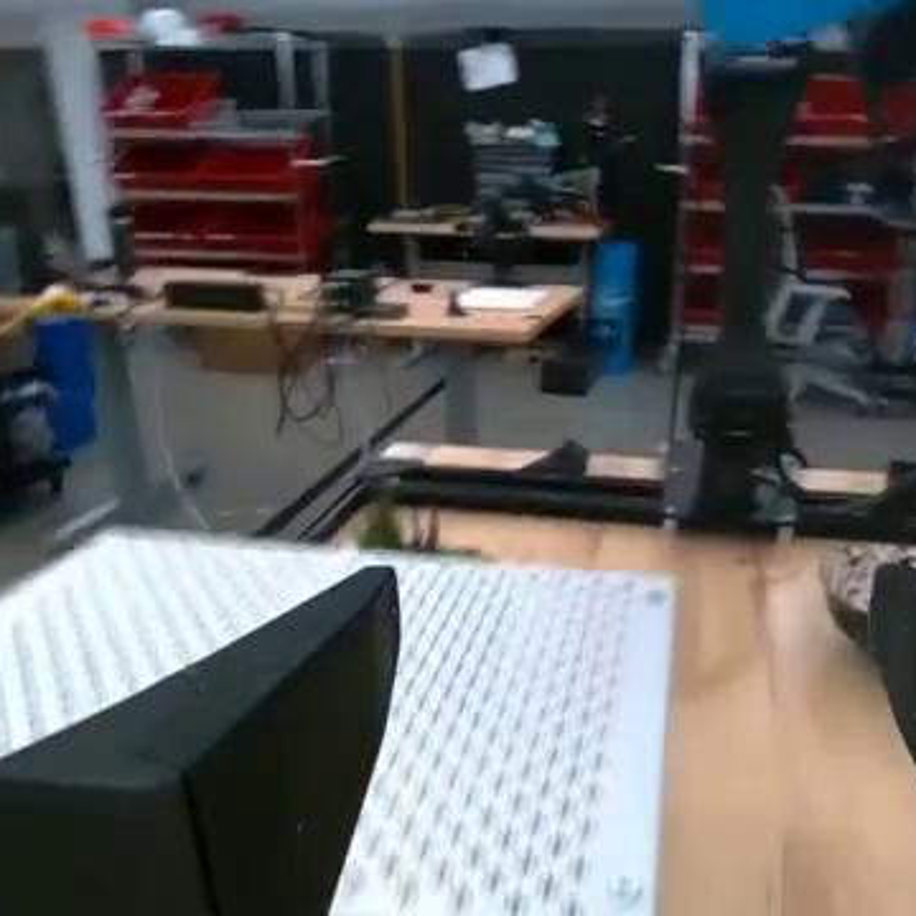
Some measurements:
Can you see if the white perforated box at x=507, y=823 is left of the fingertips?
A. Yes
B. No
A
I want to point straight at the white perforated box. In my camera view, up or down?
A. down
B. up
A
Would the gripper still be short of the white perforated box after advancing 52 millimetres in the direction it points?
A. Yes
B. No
A
